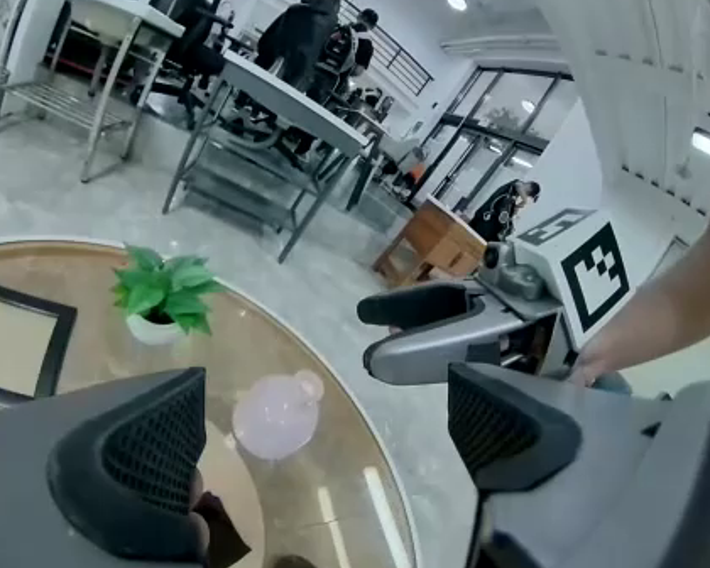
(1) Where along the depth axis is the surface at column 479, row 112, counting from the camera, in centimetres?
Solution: 515.0cm.
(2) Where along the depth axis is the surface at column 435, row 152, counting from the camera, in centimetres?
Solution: 596.7cm.
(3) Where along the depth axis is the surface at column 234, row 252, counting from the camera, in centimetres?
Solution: 115.4cm.
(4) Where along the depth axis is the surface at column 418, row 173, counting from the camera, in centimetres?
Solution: 608.6cm.
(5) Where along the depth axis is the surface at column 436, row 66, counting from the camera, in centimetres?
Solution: 569.7cm.
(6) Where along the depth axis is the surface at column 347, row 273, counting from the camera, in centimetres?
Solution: 179.7cm.
